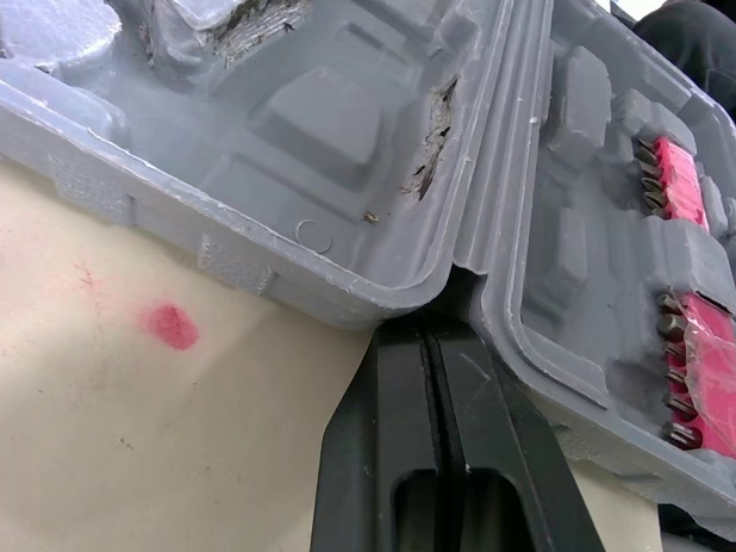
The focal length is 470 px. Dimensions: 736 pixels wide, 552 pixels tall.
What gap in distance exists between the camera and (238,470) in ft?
0.26

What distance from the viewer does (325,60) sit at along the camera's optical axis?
0.13 meters

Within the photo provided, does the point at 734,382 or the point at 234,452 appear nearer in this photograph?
the point at 234,452

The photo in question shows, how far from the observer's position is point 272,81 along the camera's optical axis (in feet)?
0.37

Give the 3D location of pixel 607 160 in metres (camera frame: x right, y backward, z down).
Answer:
(0.082, -0.159, -0.040)

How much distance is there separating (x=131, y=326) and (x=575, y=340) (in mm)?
97

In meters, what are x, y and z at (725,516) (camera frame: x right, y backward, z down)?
(0.072, -0.092, 0.049)

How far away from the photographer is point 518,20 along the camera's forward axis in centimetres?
13.9

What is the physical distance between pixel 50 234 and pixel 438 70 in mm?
109

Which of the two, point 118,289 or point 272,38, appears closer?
point 118,289

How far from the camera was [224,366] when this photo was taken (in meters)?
0.09

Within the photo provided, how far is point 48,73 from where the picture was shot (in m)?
0.08

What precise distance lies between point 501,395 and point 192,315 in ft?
0.18

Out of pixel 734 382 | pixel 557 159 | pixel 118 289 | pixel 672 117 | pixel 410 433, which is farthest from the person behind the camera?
pixel 672 117

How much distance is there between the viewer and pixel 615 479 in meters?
0.10

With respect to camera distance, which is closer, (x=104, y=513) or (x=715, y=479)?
(x=104, y=513)

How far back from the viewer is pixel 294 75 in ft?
0.39

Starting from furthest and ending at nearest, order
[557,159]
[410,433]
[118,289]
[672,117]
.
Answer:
[672,117] → [557,159] → [118,289] → [410,433]

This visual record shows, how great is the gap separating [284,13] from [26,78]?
0.217 feet

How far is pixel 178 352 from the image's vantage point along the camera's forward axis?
0.272 feet

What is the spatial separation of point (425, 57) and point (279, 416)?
0.375 feet

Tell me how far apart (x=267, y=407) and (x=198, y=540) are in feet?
0.07

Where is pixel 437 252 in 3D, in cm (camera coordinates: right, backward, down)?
(1.3, -8.4, -0.4)
